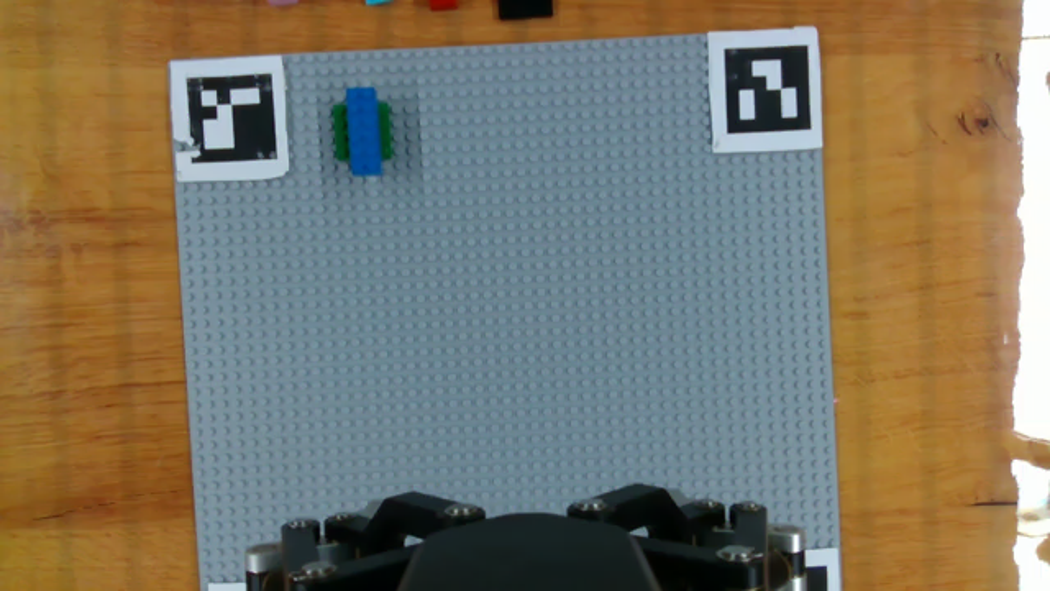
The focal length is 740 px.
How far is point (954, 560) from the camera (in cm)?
44.8
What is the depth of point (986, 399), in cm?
44.6
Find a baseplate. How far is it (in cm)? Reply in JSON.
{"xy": [509, 327], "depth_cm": 44.3}
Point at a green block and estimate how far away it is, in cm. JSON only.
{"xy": [340, 107], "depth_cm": 43.6}
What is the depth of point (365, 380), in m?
0.443
